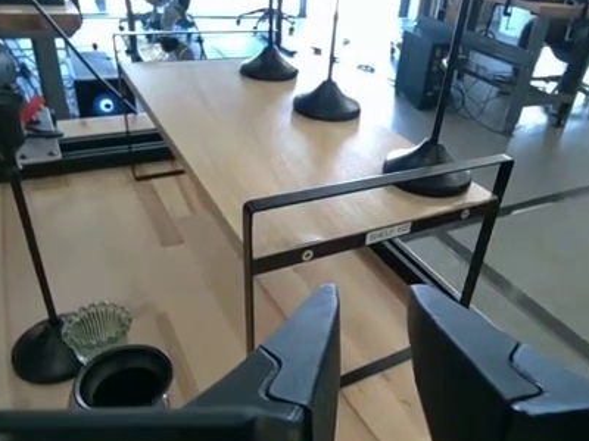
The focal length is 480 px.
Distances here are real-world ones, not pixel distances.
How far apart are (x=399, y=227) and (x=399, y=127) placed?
2989 mm

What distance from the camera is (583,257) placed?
78.99 inches

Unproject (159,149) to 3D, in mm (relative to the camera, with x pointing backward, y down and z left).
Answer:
(-685, -99, 185)

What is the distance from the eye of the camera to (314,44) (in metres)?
4.637

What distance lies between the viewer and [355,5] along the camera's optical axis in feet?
14.805

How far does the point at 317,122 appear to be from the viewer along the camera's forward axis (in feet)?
1.496

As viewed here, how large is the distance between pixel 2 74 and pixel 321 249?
494 mm

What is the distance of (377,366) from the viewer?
1.294 ft

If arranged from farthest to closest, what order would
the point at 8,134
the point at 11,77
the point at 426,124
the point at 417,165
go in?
the point at 426,124 > the point at 11,77 > the point at 417,165 > the point at 8,134

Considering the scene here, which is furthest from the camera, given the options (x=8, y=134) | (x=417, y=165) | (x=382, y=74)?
(x=382, y=74)

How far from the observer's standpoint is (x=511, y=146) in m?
3.046

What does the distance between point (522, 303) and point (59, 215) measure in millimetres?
1670

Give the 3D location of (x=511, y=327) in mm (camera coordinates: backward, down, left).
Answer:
(-1639, 381, -776)

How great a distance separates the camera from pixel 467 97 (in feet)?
11.427

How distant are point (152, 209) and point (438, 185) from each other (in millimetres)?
367

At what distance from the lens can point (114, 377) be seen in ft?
0.597

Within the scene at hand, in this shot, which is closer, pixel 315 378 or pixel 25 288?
pixel 315 378

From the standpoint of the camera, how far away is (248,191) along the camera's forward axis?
1.099 ft

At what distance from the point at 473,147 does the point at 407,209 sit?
2906 mm

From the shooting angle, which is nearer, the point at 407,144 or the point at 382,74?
the point at 407,144

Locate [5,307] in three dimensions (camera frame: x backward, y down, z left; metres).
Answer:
(-0.436, 0.076, 0.250)

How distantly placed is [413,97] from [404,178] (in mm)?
3420
